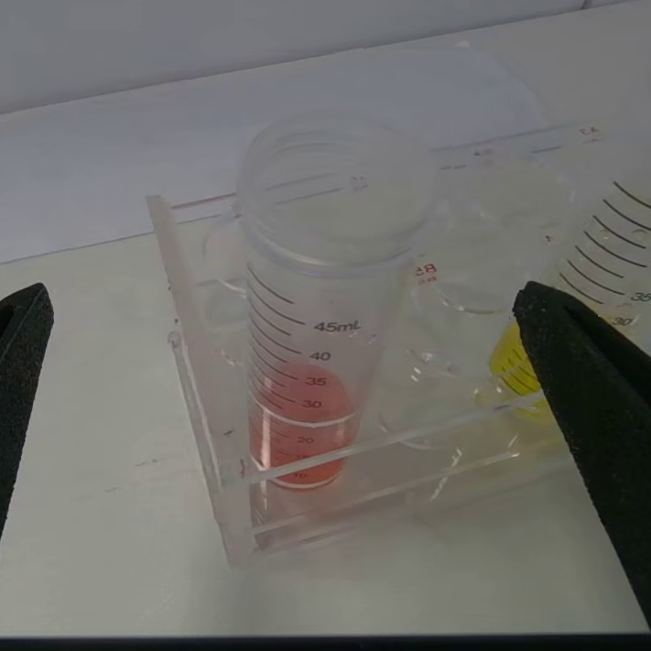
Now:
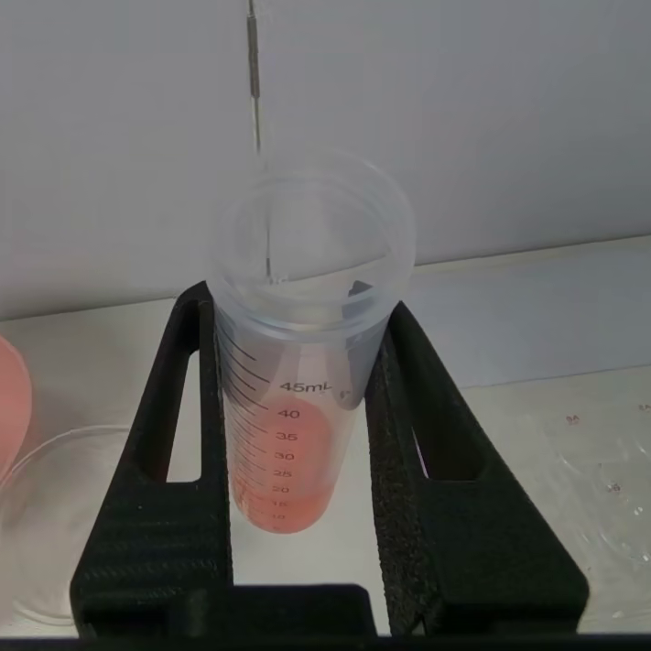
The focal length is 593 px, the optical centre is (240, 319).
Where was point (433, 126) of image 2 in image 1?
out of view
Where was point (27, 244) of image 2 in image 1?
out of view
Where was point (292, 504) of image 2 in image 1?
moved
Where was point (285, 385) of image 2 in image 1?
moved
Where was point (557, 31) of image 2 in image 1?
out of view
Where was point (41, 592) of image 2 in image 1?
out of view
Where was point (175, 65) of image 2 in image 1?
out of view
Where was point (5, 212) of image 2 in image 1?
out of view
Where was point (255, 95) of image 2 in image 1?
out of view
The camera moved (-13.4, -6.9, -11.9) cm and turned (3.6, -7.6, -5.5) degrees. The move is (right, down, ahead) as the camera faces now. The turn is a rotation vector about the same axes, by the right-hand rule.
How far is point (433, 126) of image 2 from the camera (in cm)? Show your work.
In image 1: out of view, so can't triangulate
Depth by eye ≈ 37.1 cm
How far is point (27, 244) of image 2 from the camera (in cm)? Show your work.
In image 1: out of view, so can't triangulate
Depth by eye ≈ 39.9 cm
